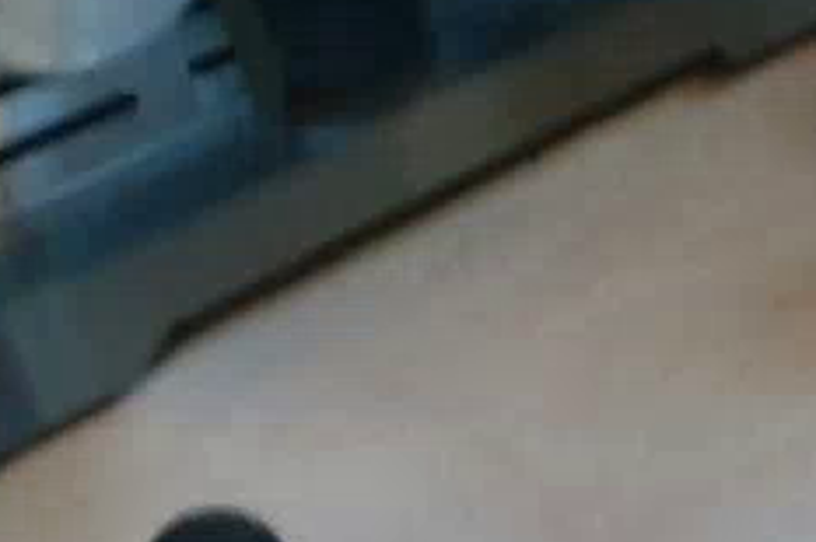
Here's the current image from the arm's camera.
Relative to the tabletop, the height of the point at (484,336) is 0 millimeters.
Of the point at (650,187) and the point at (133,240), the point at (133,240) is higher.
